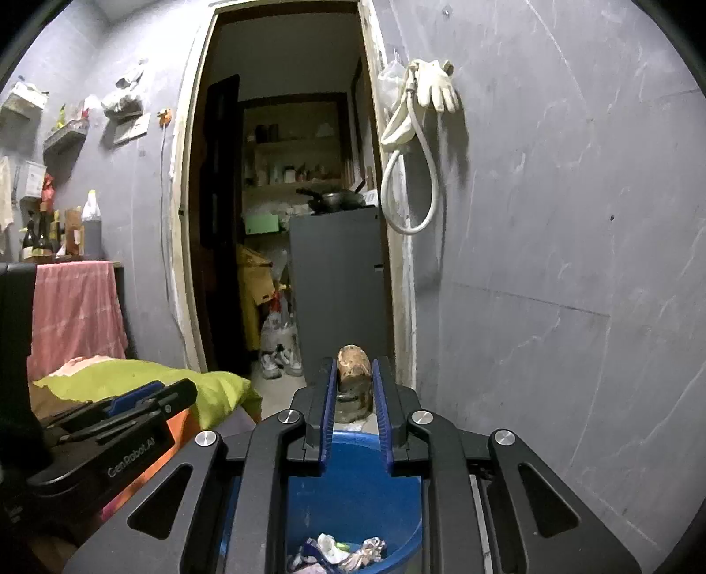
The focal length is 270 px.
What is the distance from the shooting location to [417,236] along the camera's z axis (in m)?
0.811

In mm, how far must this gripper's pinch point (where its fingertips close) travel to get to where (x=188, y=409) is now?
211

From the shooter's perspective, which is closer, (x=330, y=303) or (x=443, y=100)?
(x=443, y=100)

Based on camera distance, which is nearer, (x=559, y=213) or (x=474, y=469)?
(x=474, y=469)

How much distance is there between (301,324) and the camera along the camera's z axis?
115.3cm

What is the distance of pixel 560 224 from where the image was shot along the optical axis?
337 mm

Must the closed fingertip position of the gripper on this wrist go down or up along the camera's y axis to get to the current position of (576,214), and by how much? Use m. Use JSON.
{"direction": "up", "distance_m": 0.160}

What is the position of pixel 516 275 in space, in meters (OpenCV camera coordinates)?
(0.335, -0.037, 0.472)

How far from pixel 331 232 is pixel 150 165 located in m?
0.782

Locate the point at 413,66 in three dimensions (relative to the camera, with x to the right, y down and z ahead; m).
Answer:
(0.182, -0.662, 0.564)

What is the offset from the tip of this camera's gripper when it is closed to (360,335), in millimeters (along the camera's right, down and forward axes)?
(45, 148, 1074)

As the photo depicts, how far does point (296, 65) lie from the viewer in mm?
1391

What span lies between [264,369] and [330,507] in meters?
1.241

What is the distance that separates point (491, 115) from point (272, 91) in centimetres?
198.7

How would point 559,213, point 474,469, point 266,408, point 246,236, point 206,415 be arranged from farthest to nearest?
point 246,236
point 266,408
point 559,213
point 206,415
point 474,469

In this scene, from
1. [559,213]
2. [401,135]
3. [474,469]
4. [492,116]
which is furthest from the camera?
[401,135]

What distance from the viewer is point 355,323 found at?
1.195 meters

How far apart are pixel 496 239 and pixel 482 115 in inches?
11.64

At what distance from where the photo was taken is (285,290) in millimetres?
1730

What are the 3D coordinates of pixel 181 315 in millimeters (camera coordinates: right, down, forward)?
(-535, 68, 740)

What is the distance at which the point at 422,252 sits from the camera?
0.818 m

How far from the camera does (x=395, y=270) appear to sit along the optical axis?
0.852 meters

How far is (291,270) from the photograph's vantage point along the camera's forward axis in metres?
1.125

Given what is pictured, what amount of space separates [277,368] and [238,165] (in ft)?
4.639

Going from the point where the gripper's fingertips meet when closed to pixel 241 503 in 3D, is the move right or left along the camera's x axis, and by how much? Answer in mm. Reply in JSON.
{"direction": "left", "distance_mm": 25}

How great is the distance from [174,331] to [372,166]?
1.437m

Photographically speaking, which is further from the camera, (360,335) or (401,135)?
(360,335)
